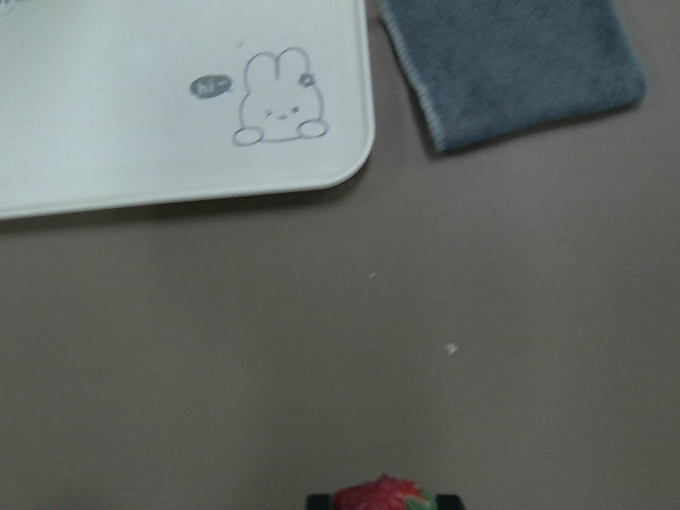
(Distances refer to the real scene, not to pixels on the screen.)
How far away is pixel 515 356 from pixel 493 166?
108 millimetres

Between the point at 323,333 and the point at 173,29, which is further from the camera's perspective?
the point at 173,29

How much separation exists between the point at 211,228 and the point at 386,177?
0.111m

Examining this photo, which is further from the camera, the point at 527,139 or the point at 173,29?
the point at 173,29

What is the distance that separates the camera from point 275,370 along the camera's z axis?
0.927 ft

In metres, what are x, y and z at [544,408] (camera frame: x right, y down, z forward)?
(0.107, 0.082, 0.258)

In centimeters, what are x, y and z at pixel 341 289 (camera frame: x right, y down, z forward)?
(0.0, 2.1, 28.5)

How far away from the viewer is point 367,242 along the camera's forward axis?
28.7 centimetres

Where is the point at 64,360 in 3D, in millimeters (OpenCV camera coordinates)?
(-171, 66, 303)

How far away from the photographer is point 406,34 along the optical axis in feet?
0.973

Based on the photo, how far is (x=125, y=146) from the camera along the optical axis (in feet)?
1.048

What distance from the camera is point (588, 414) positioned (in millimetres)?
254

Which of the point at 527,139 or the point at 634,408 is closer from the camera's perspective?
the point at 634,408

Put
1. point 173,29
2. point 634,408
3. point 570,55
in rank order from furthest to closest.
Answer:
point 173,29, point 570,55, point 634,408

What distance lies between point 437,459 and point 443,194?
0.146 metres

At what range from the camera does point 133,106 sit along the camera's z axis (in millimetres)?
324

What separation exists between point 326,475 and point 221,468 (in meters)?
0.060

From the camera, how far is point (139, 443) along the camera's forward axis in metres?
0.287

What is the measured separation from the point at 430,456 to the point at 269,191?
173 millimetres

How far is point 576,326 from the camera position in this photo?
0.263 m

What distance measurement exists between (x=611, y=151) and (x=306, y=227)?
0.178m

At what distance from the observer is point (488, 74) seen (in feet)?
0.926

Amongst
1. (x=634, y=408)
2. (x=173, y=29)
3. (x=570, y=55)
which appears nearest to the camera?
(x=634, y=408)
